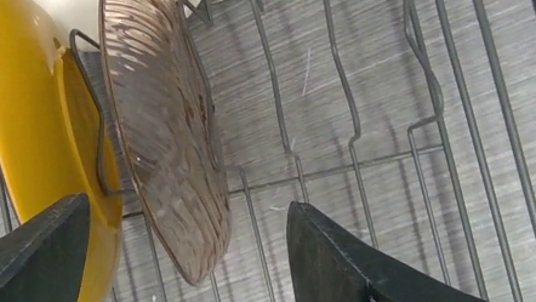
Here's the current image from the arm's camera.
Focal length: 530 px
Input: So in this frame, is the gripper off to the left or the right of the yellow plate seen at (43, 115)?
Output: right
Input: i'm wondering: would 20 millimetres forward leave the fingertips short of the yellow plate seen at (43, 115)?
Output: yes
